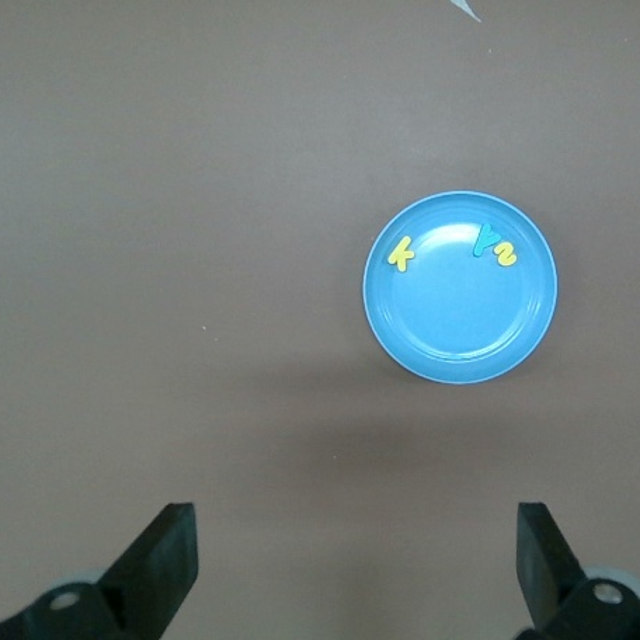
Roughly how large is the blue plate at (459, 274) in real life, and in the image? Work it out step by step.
True span ~ 19.7 cm
Edges: (460, 191), (460, 383)
Span in pixels = 383 - 191 = 192 px
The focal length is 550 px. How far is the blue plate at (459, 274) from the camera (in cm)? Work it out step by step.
Depth = focal length * true span / span in pixels = 550 * 19.7 / 192 = 56.4 cm
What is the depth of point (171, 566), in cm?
13.4
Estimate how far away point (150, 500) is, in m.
0.609
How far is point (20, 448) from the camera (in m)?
0.604
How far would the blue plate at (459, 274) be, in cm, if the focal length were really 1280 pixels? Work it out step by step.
Depth = focal length * true span / span in pixels = 1280 * 19.7 / 192 = 131.3 cm
